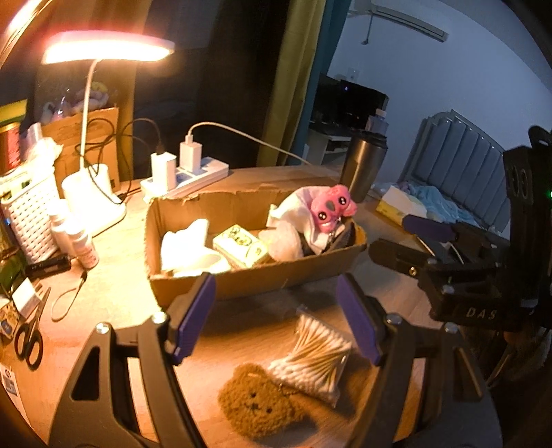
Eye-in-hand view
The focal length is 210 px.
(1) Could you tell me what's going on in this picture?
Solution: A robot gripper's black fingers reach over a cluttered wooden table with an open cardboard box of assorted items, a lit lamp and a couple of loose objects, with a bed in the background.
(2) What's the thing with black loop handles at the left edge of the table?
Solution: It's a pair of scissors.
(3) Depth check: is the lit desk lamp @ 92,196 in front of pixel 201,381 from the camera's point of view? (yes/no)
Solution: No
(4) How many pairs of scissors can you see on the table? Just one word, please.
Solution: One
